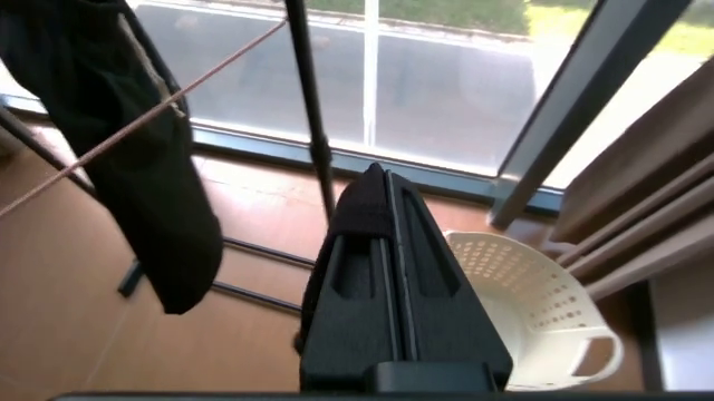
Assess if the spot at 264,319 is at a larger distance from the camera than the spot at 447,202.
No
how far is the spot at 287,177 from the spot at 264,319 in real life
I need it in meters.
About 0.55 metres
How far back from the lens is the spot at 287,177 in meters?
About 1.44 metres
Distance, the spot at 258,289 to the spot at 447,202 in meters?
About 0.77 metres
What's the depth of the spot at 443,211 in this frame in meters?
About 1.37 metres
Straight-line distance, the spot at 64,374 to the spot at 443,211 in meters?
About 1.36 metres
